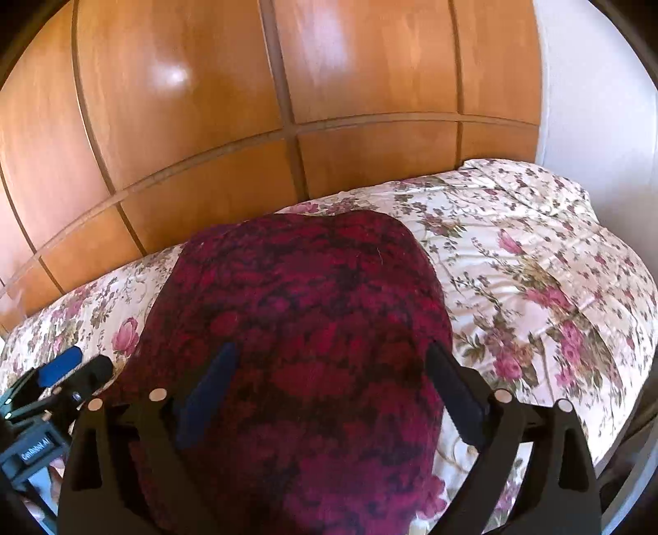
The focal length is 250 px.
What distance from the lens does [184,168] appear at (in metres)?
0.38

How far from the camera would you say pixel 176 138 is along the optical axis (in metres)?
0.34

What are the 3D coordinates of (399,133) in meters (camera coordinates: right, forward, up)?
(0.144, 0.448, 0.294)

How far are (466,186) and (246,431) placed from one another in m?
0.51

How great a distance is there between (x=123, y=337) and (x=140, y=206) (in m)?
0.28

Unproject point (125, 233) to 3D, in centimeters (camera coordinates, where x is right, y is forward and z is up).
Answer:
(-43.6, 40.6, 9.2)

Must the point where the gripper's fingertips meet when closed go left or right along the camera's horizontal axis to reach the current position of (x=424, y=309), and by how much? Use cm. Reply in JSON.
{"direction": "right", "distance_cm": 5.0}

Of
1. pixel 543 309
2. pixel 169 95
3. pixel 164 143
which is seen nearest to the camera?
pixel 543 309

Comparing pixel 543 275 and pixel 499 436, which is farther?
pixel 543 275

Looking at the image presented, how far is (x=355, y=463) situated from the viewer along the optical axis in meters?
0.07

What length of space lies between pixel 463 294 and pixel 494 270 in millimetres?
66

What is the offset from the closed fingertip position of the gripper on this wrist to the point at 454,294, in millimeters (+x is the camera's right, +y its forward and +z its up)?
(131, 117, 17)

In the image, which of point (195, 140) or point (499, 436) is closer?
point (499, 436)

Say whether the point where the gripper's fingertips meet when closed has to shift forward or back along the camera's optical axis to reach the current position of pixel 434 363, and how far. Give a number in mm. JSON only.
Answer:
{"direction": "back", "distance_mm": 36}

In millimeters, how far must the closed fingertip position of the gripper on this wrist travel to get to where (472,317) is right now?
169

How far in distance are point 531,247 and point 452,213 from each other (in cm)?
13.9

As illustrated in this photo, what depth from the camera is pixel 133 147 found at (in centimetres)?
31.4

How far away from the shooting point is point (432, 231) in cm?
32.9

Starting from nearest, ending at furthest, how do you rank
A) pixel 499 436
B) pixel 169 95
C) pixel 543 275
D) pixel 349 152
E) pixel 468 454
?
pixel 499 436
pixel 468 454
pixel 543 275
pixel 169 95
pixel 349 152

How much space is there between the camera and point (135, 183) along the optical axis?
14.07 inches

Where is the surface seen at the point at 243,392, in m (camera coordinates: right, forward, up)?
(-0.036, 0.093, -0.048)

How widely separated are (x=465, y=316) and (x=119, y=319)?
450 mm

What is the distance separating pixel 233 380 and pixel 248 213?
436 mm

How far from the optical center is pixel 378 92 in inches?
15.07

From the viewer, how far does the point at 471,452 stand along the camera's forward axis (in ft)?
0.43

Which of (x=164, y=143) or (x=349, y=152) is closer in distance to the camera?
(x=164, y=143)

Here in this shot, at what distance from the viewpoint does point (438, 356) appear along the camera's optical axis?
91mm
